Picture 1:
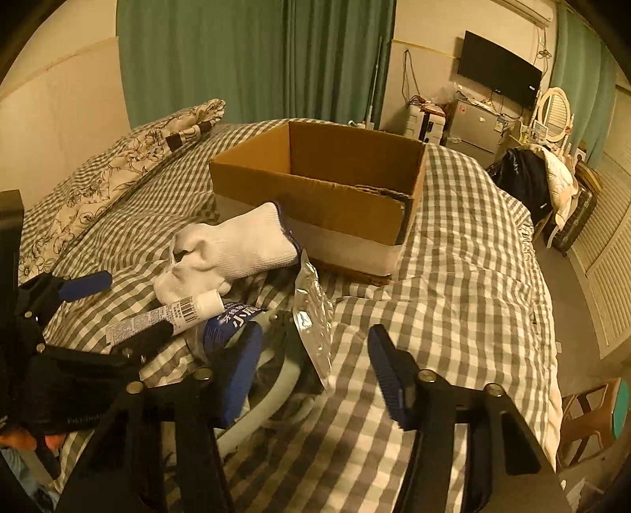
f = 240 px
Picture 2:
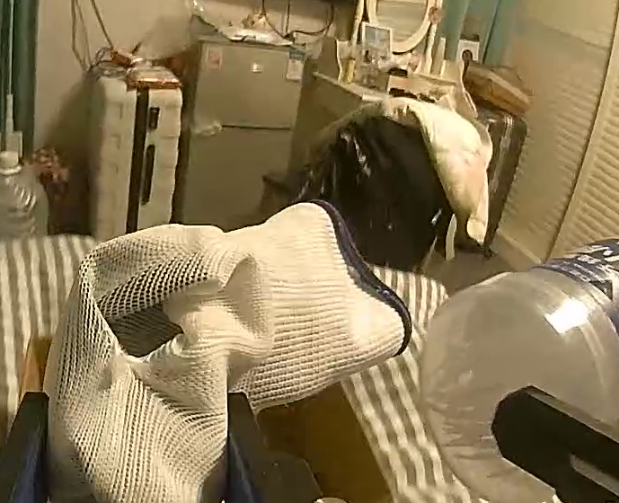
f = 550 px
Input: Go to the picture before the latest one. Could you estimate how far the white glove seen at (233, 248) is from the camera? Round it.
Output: 7 in
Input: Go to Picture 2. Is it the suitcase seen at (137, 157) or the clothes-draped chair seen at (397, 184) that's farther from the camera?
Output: the suitcase
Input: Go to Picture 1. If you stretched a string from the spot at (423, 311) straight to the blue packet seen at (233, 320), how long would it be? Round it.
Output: 6 in
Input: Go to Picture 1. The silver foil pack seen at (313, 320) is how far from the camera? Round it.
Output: 5 in
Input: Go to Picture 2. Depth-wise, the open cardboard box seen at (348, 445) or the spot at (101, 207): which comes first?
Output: the open cardboard box seen at (348, 445)
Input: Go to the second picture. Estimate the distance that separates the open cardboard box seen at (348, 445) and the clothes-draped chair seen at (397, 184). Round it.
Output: 41 in
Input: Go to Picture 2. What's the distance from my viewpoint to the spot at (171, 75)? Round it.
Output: 68 in
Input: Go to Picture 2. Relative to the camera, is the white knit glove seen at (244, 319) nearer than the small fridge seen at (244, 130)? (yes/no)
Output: yes
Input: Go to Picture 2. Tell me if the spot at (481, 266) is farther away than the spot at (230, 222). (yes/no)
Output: yes
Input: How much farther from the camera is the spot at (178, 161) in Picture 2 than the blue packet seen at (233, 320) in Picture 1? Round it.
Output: 68 in
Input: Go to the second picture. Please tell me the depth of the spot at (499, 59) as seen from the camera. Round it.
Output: 105 in
